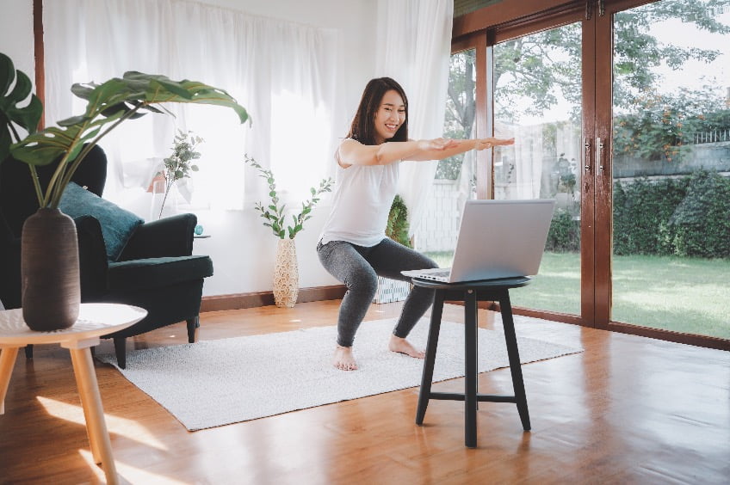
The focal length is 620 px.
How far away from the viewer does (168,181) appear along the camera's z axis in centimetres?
387

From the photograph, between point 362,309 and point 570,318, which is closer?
point 362,309

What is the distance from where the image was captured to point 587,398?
2.19 metres

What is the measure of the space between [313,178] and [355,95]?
808 mm

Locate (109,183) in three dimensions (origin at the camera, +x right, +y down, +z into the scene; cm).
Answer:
(-157, -36, 380)

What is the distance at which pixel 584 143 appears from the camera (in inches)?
144

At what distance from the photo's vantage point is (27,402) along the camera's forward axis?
7.18 ft

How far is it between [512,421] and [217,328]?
2143mm

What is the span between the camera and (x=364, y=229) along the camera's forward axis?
2.71m

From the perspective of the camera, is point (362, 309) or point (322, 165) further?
point (322, 165)

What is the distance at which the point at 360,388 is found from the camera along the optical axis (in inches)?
92.0

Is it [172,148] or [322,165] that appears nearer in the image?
[172,148]

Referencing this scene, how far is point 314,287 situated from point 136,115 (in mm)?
3205

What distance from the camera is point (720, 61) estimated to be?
311 cm

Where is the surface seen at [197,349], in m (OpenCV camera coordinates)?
(-0.81, 0.52, 3.01)

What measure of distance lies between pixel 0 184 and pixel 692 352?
10.8 ft

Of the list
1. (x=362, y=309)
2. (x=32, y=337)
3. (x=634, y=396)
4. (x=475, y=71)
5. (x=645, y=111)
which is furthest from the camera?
(x=475, y=71)

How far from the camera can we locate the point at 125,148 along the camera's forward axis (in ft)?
12.6

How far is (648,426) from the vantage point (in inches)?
74.5

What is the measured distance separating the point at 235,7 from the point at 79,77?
117 cm

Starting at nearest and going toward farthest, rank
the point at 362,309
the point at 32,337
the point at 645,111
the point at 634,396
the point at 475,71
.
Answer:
the point at 32,337 → the point at 634,396 → the point at 362,309 → the point at 645,111 → the point at 475,71

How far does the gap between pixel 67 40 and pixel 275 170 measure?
1.54m

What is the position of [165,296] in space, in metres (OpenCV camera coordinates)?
(-0.91, 0.24, 2.81)
